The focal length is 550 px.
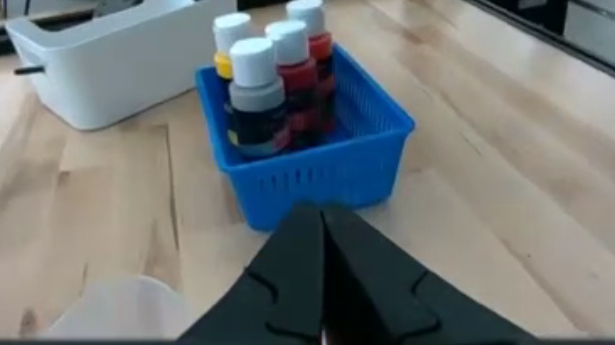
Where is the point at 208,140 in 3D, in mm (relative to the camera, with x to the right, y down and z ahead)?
(-80, -26, 432)

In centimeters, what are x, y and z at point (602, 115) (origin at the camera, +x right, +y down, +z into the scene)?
(21.4, -4.3, 40.9)

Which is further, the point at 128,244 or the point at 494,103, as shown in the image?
the point at 494,103

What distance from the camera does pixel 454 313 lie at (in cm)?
6.6

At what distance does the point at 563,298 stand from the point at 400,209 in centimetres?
10.1

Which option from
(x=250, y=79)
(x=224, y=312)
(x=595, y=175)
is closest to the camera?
(x=224, y=312)

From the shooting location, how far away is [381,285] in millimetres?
73

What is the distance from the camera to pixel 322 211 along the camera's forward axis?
102mm

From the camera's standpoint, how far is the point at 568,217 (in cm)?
32.2

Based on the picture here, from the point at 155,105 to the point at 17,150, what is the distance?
12.4cm

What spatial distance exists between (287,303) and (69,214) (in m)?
0.340

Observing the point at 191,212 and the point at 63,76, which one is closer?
the point at 191,212

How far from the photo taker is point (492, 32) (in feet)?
1.838

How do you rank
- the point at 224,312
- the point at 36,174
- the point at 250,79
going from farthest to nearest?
the point at 36,174
the point at 250,79
the point at 224,312

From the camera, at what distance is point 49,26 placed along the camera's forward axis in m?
0.695

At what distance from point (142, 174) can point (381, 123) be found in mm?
180

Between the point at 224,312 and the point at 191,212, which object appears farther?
the point at 191,212

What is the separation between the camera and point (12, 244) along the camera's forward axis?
1.131 feet

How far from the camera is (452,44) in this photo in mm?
545

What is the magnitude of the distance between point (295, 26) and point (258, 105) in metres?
0.059

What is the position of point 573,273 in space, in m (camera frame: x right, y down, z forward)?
(0.134, 0.050, 0.289)

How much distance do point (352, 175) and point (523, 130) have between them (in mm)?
156

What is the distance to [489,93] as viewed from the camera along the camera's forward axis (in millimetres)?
453
